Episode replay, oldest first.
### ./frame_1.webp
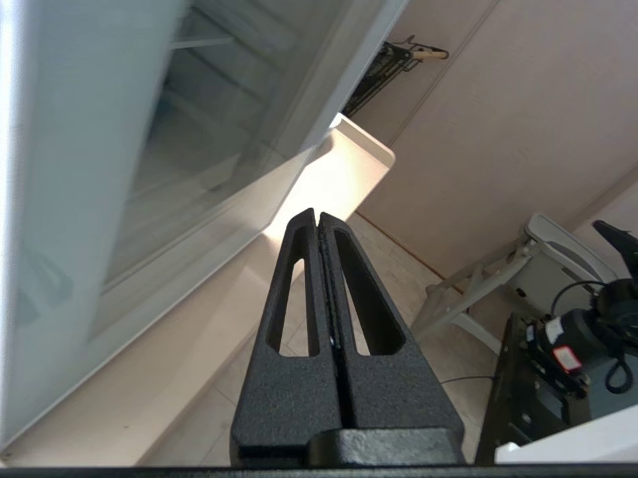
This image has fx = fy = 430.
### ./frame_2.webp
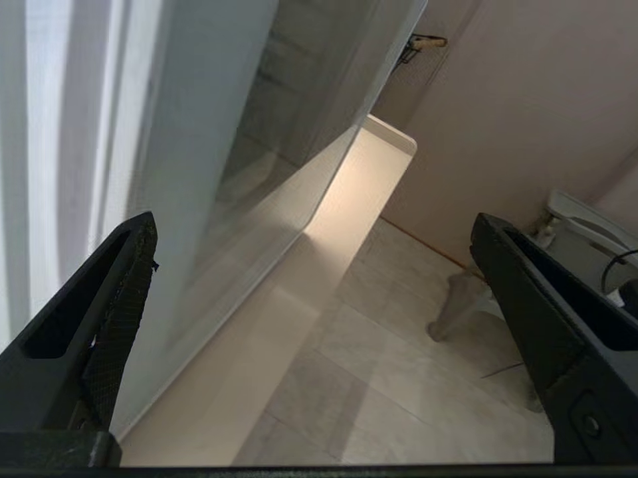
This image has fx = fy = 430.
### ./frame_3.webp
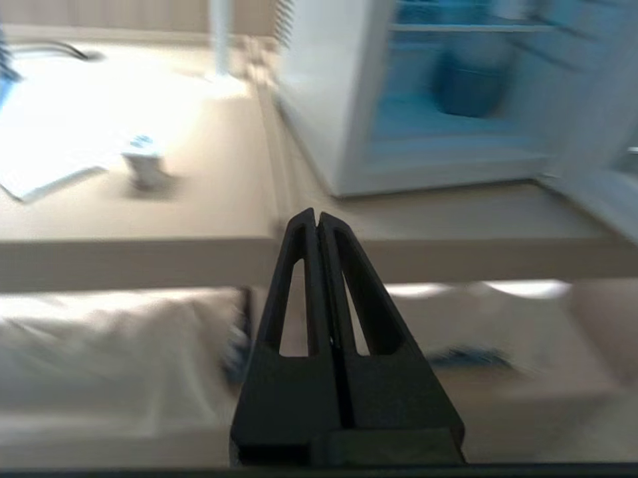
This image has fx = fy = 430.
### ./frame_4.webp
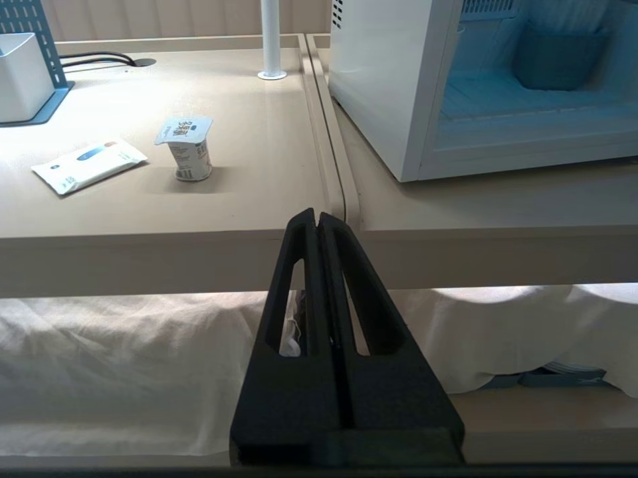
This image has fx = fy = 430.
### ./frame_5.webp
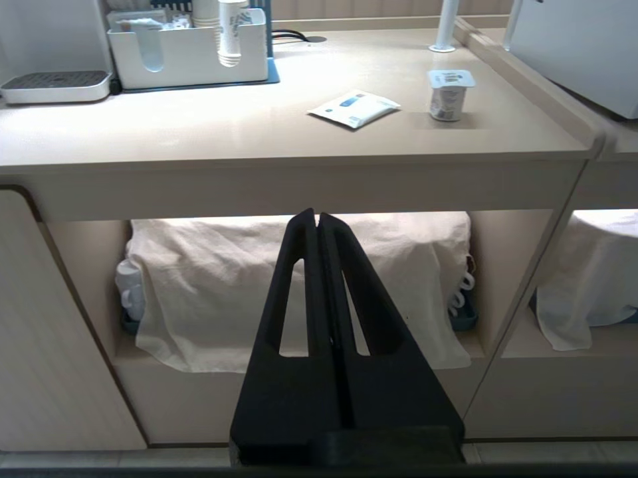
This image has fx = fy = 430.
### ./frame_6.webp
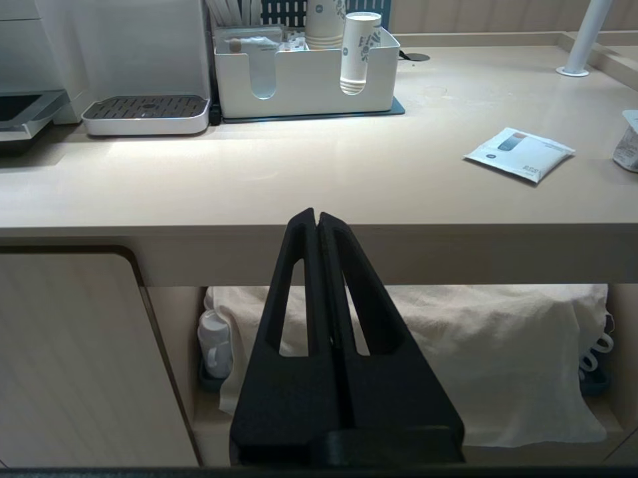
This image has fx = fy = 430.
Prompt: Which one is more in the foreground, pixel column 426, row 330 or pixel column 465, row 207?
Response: pixel column 465, row 207

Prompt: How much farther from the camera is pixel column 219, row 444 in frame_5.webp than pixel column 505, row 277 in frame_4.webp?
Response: 0.60 metres

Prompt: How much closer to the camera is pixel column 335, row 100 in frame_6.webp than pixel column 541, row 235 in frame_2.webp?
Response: 0.92 metres

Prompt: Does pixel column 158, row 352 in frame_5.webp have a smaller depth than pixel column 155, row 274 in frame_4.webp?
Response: no

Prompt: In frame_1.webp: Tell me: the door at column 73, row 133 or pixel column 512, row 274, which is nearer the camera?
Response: the door at column 73, row 133

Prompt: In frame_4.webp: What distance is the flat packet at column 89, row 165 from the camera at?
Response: 0.54 metres

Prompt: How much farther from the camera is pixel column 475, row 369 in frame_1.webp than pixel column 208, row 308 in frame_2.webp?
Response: 1.66 metres

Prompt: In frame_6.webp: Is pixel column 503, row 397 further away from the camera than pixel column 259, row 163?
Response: yes

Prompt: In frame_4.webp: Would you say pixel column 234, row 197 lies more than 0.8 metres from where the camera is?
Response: no

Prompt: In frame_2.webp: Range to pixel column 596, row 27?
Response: 1.59 metres

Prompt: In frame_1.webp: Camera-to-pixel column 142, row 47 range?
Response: 0.14 metres

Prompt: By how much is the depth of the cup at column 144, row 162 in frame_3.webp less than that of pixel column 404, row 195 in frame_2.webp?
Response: 1.61 metres

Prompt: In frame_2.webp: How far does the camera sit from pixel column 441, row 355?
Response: 1.78 metres

